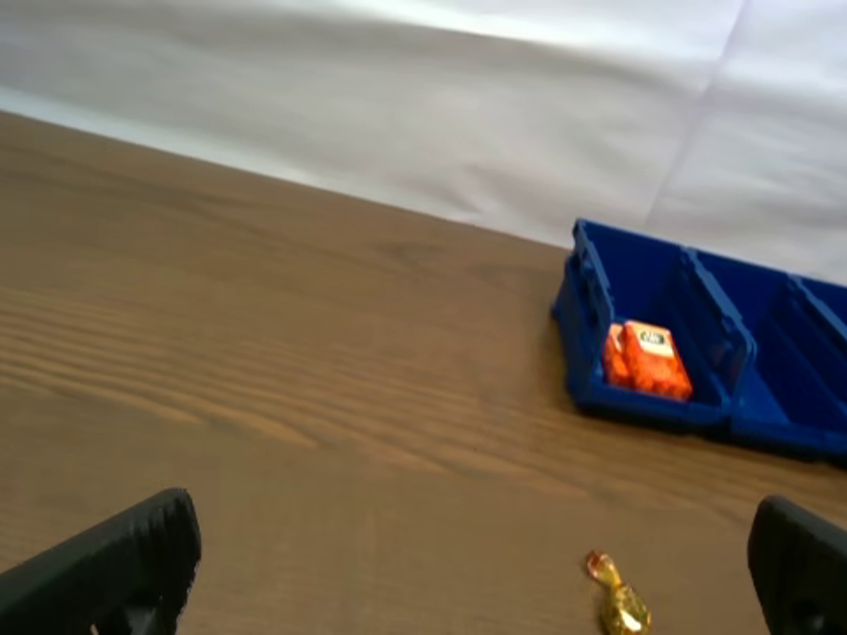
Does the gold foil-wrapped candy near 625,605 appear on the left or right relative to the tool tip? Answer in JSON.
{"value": "right"}
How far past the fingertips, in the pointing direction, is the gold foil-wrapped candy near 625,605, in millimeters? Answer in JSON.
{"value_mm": 111}
